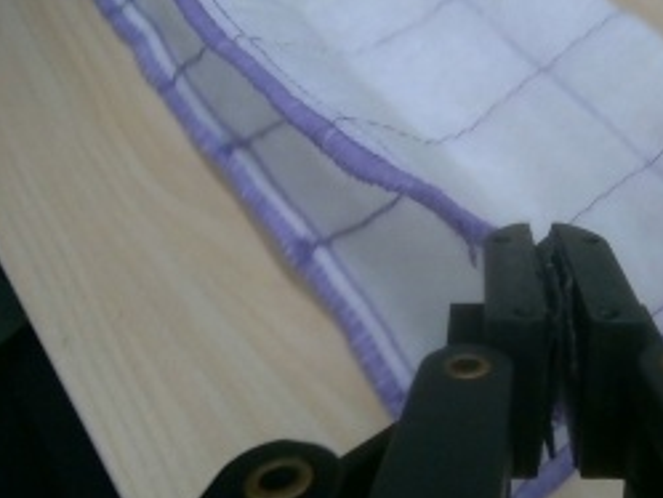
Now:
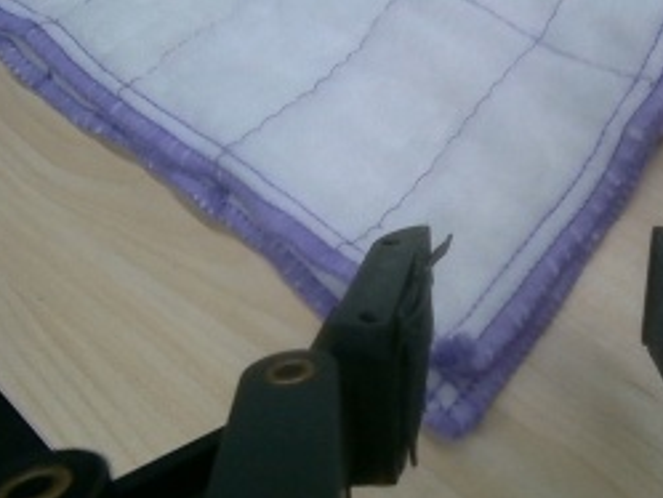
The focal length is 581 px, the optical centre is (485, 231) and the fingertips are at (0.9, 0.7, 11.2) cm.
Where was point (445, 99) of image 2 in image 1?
[547, 202]
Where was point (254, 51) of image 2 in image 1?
[376, 91]
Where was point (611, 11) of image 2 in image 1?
out of view
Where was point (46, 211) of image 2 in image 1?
[142, 226]
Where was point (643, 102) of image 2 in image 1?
out of view
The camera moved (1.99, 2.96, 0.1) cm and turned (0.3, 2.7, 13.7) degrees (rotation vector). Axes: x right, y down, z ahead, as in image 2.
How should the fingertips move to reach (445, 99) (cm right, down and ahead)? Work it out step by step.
Same point in image 1: (547, 202)
Lens distortion: small
Without the rotation = (547, 202) rotated by (-0.3, -2.7, -13.7) degrees = (511, 195)
Parallax in y = 195 - 99 = 96 px
Pixels from centre = 195 - 231 = -36 px
Depth = (focal length * move down - pixels from centre * move ahead) / parallax = (581 * 2.96 - (-36) * 0.1) / 96 = (1719.76 - (-3.6)) / 96 = 1723.36 / 96 = 18.0 cm
Right of the camera = (x - centre x) * depth / focal length = (445 - 485) * 18.0 / 581 = -1.2 cm
Down from the camera = (y - centre y) * depth / focal length = (99 - 231) * 18.0 / 581 = -4.1 cm
From the fingertips = (right, down, depth) - fingertips = (-1.2, -4.1, 18.0) - (0.9, 0.7, 11.2) = (-2.1, -4.8, 6.8) cm
Would closing now pinch that exact spot? no
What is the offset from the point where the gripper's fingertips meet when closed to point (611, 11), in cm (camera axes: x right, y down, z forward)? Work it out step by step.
Same point in image 1: out of view, so can't triangulate
Depth by eye ≈ 16.7 cm
Right of the camera = (x - centre x) * depth / focal length = (611 - 485) * 16.7 / 581 = 3.6 cm
Down from the camera = (y - centre y) * depth / focal length = (11 - 231) * 16.7 / 581 = -6.3 cm
From the fingertips = (right, down, depth) - fingertips = (3.6, -6.3, 16.7) - (0.9, 0.7, 11.2) = (2.7, -7.0, 5.5) cm
Would closing now pinch that exact spot? no
